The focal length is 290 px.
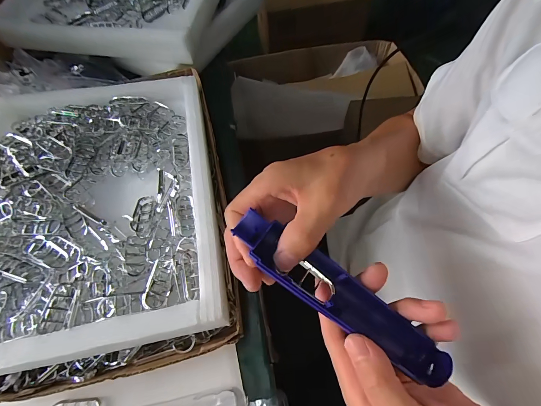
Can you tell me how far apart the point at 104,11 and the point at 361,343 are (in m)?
0.602

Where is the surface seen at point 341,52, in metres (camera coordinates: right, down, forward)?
(0.269, -0.567, 1.078)

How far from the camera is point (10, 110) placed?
15.35 inches

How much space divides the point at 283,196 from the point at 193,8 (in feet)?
1.345

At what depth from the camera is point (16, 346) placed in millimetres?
246

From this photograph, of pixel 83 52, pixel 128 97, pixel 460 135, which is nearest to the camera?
pixel 460 135

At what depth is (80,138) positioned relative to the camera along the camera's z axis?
14.58 inches

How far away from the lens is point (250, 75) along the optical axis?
1099mm

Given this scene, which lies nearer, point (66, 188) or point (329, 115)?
point (66, 188)

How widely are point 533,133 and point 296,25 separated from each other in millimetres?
1474

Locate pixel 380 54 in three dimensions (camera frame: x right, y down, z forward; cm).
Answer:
(41.2, -55.7, 107.6)

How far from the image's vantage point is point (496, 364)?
9.26 inches

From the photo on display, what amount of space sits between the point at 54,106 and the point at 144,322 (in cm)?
33.9

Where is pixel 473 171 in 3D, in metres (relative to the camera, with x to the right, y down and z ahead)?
(0.171, -0.026, 0.241)

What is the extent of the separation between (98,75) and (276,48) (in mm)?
1212

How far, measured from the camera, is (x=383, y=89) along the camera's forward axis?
1.021 meters

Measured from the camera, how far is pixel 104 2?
1.569ft

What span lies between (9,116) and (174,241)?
308 millimetres

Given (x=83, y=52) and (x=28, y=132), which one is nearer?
(x=28, y=132)

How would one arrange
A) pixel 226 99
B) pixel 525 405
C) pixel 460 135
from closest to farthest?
pixel 525 405 → pixel 460 135 → pixel 226 99

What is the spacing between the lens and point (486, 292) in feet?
0.817

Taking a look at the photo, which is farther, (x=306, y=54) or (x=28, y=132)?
(x=306, y=54)

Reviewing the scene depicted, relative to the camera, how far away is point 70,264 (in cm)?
29.6
